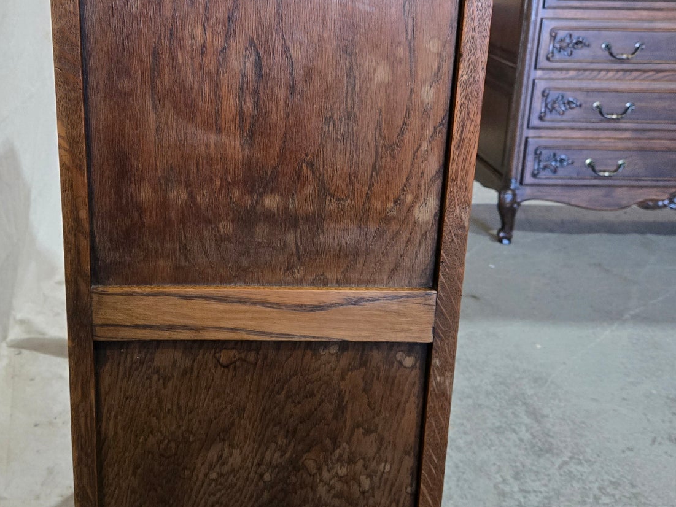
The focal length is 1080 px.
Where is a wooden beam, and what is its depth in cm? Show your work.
Pixel: (261, 313)
Endpoints: (91, 313), (435, 313)
Apparent span = 435 - 91 = 344 px
Physical span ≈ 33.2 cm
Distance from the camera = focal length * physical span / apparent span = 1080 * 33.2 / 344 = 104.2 cm
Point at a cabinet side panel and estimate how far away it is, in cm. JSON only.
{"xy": [268, 81], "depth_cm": 99.7}
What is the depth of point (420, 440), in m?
1.101
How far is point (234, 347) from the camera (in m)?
1.069
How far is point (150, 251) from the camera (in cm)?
103.8
